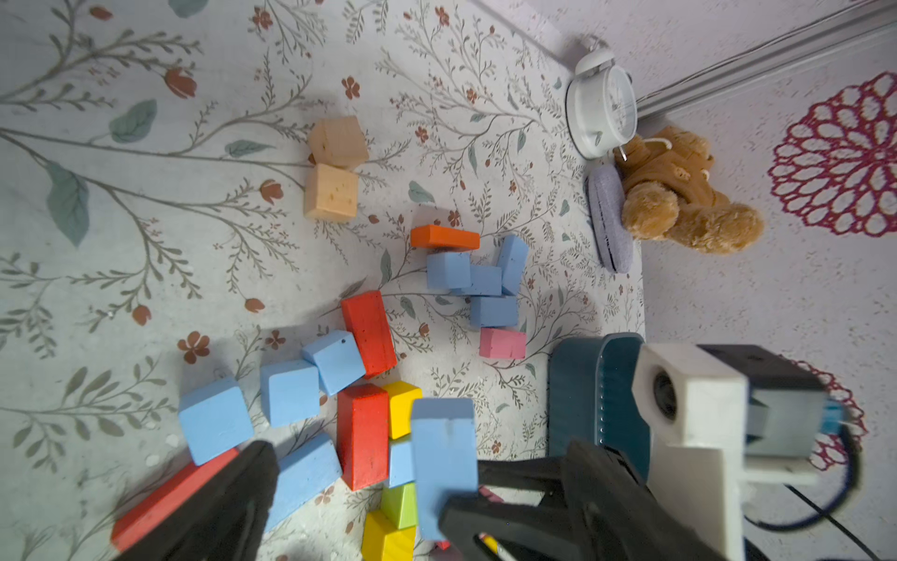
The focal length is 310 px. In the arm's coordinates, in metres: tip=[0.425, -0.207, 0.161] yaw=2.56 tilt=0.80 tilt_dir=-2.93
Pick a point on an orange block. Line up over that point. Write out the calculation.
Orange block: pixel (444, 237)
Where the gripper would land: (305, 374)
Error right in the image ≈ 0.119 m
Error up in the image ≈ 0.097 m
Image right, in the arm's axes = (cos(yaw), sin(yaw)) = (cos(2.56), sin(2.56)) = (-0.836, 0.549)
Image up, in the arm's axes = (-sin(yaw), cos(yaw)) = (-0.549, -0.836)
Move = error right × image right + error up × image up = 0.119 × (-0.836, 0.549) + 0.097 × (-0.549, -0.836) = (-0.153, -0.016) m
Target = tip + move = (0.425, -0.207) + (-0.153, -0.016) = (0.272, -0.223) m
Distance to move = √((-0.153)² + (-0.016)²) = 0.154 m
Already lined up (within 0.02 m)? 0.154 ≥ 0.02, so no
